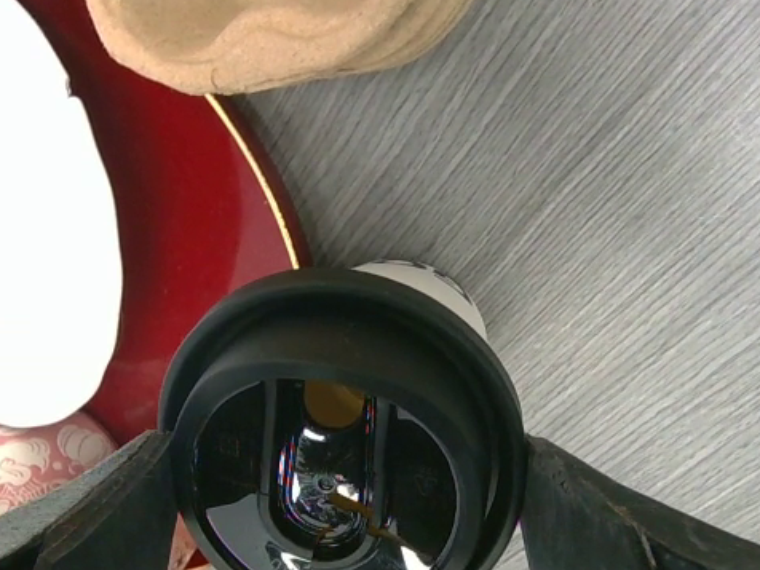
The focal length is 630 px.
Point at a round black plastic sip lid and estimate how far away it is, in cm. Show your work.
Position in the image: (356, 526)
Endpoints: (177, 486), (517, 408)
Span in the image = √((517 − 177)² + (486 − 408)²) = 349 px
Physical span ≈ 7.5 cm
Distance = focal length × physical span / span in the image = 630 × 7.5 / 349 = 13.5 cm
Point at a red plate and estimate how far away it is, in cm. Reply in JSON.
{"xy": [208, 225], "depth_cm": 26.6}
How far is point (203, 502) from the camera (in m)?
0.140
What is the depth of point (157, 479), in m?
0.127
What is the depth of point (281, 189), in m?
0.242
